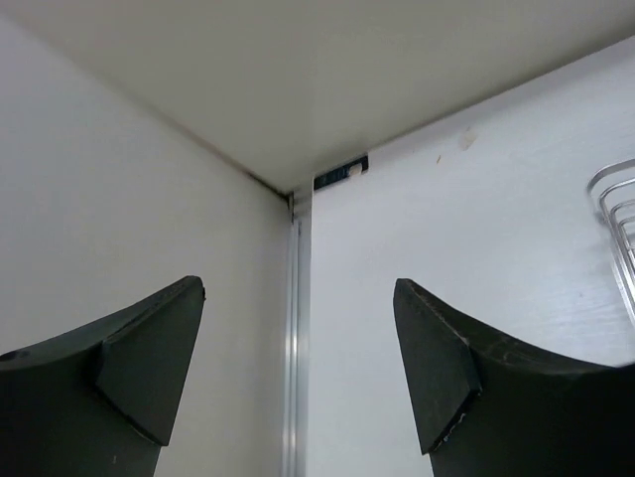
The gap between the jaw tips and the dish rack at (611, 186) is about 40.4 cm.
